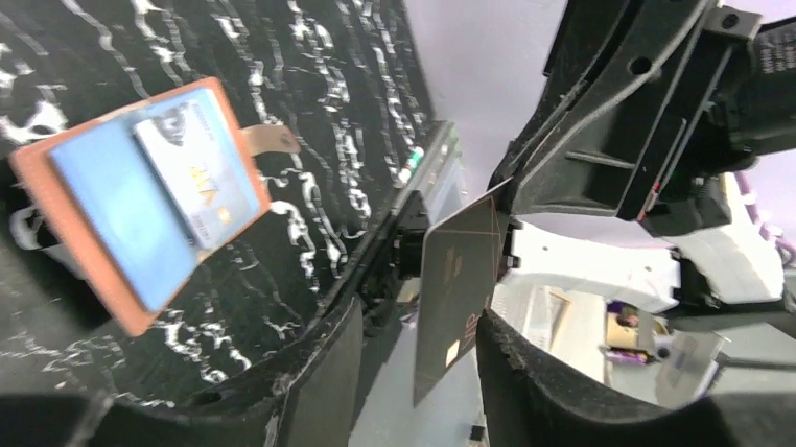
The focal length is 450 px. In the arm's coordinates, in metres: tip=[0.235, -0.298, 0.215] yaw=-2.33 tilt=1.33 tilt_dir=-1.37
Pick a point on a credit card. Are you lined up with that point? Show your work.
Credit card: at (194, 167)
Where the gripper would land if lowered straight down: (55, 295)
Error right in the image ≈ 0.069 m
Error up in the image ≈ 0.080 m
Image right, in the arm's axes = (cos(yaw), sin(yaw)) = (cos(-2.33), sin(-2.33)) = (-0.688, -0.725)
Image up, in the arm's axes = (-sin(yaw), cos(yaw)) = (0.725, -0.688)
Move = error right × image right + error up × image up = 0.069 × (-0.688, -0.725) + 0.080 × (0.725, -0.688) = (0.011, -0.105) m
Target = tip + move = (0.235, -0.298) + (0.011, -0.105) = (0.246, -0.403) m
Length of the move = √(0.011² + (-0.105)²) = 0.106 m
Lined up (within 0.02 m)? 0.106 ≥ 0.02, so no
